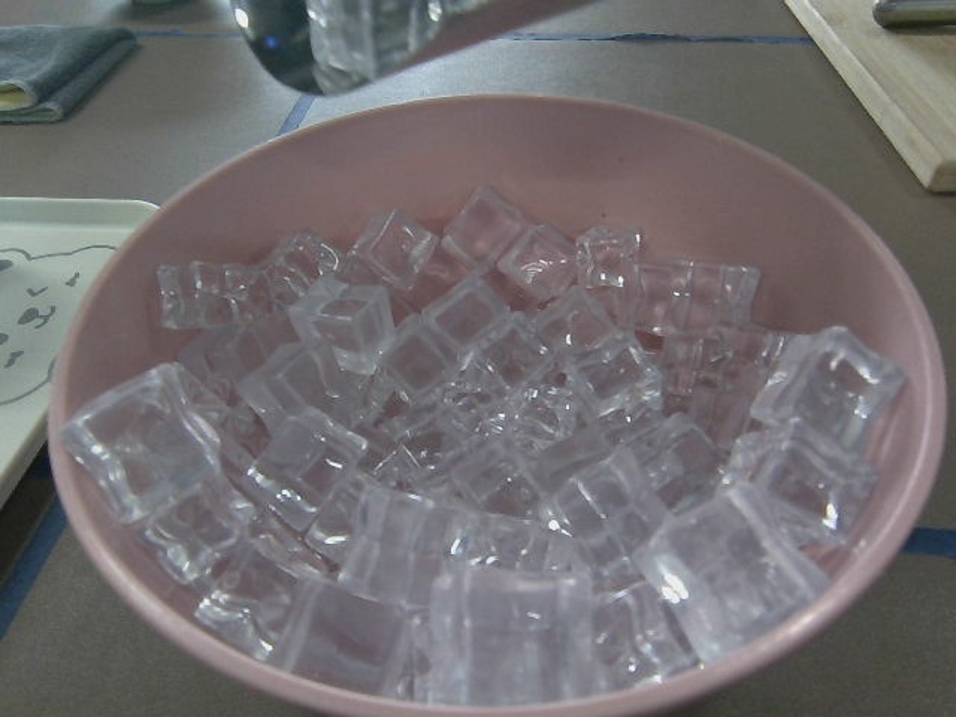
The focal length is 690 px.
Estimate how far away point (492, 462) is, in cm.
20.9
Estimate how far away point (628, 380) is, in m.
0.211
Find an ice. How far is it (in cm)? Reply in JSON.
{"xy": [732, 578], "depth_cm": 13.0}
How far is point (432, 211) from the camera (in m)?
0.249
